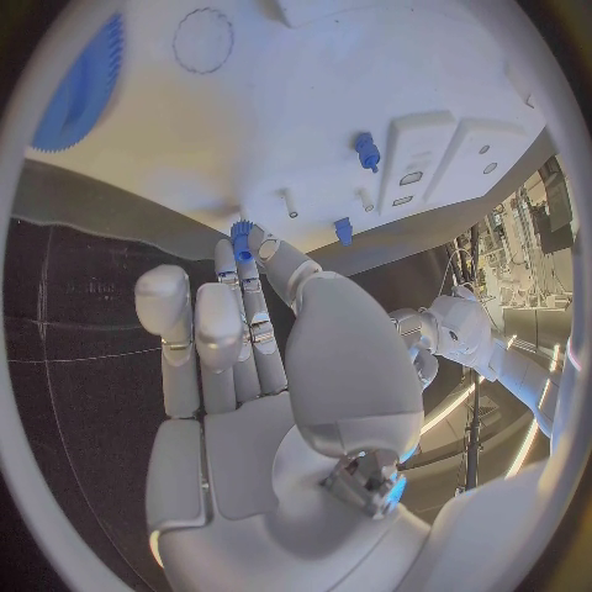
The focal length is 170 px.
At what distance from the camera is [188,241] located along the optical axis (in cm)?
15.4

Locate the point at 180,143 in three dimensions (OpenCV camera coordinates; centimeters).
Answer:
(-5.9, -6.6, 6.4)

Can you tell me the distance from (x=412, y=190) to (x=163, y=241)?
25.9cm

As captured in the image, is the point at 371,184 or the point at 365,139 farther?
the point at 371,184

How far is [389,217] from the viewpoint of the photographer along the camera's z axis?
0.204 m

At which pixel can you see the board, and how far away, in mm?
[308,111], 68 mm

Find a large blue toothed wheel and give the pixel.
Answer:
[79, 86]

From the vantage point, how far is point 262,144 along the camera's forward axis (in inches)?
3.25

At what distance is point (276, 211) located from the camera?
0.152m

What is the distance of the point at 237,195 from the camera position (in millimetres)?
117

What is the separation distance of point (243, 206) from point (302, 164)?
0.058 meters

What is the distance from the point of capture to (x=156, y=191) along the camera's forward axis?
84 millimetres

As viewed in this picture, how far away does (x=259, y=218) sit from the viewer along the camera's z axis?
155 mm

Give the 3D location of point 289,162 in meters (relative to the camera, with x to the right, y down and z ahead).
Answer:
(-0.001, -0.073, 0.100)

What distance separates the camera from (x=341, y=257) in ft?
1.160

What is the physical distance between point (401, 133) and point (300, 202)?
9.7cm

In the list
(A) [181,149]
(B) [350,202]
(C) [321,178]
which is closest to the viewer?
(A) [181,149]
